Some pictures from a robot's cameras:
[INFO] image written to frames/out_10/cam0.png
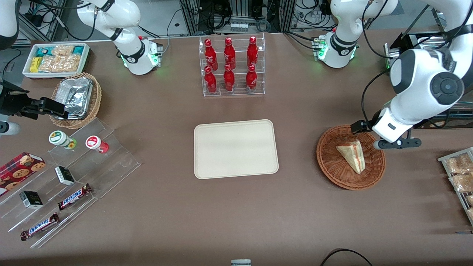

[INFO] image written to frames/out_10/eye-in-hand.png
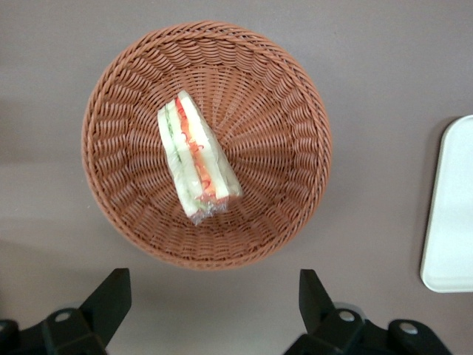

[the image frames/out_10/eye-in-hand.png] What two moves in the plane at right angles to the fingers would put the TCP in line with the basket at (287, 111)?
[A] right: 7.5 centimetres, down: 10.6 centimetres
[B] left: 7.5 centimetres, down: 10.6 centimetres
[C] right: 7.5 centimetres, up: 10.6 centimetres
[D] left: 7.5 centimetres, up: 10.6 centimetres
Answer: [C]
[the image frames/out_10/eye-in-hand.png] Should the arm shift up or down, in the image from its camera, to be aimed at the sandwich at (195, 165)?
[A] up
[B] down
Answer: [A]
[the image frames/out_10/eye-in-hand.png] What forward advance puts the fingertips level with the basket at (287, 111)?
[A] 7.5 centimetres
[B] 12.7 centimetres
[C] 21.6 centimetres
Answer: [C]
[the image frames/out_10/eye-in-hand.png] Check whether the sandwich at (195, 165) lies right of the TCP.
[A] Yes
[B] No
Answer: [B]
